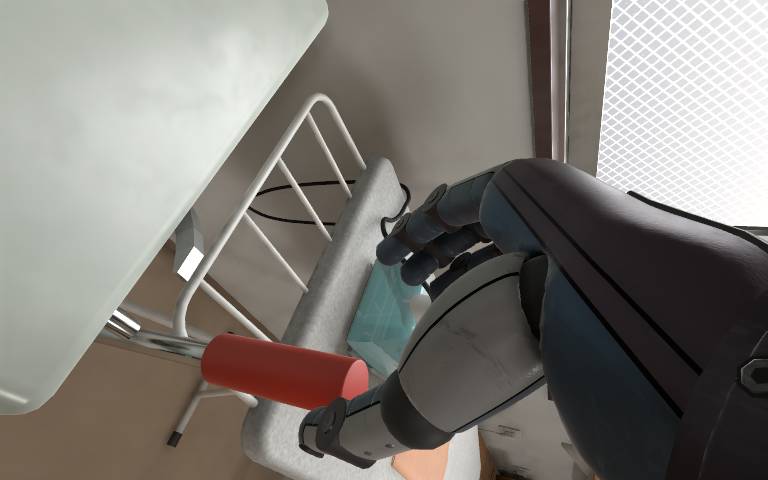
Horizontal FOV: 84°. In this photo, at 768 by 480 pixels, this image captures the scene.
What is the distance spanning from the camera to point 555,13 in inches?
18.92

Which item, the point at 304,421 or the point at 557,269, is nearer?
the point at 557,269

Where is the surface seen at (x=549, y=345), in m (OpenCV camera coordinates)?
(0.026, 0.017, 0.067)

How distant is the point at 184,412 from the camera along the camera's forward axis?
1349mm

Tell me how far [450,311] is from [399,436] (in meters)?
0.031

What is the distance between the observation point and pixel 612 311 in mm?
58

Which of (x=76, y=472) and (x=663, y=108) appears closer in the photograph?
(x=663, y=108)

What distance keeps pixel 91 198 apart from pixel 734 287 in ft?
0.737

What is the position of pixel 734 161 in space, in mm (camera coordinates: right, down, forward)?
(561, -126, 678)

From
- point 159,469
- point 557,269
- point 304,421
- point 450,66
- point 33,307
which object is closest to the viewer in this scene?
point 557,269

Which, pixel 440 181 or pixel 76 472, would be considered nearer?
pixel 440 181

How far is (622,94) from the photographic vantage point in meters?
0.647

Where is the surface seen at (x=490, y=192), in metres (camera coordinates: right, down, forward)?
(0.027, -0.012, 0.108)

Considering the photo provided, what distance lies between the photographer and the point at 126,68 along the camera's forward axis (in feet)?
0.663

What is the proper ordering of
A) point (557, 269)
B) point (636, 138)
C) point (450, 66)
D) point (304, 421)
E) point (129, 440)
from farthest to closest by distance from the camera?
1. point (129, 440)
2. point (636, 138)
3. point (450, 66)
4. point (304, 421)
5. point (557, 269)

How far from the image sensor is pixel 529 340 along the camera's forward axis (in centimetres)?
7.2

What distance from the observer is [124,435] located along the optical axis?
1171 millimetres

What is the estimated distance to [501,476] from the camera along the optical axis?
7.716 feet

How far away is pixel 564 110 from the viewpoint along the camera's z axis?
0.633 meters

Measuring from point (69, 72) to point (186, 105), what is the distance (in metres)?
0.059

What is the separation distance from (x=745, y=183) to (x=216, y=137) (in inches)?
32.78

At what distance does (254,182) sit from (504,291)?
31.8cm

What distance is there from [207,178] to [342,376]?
0.148 meters
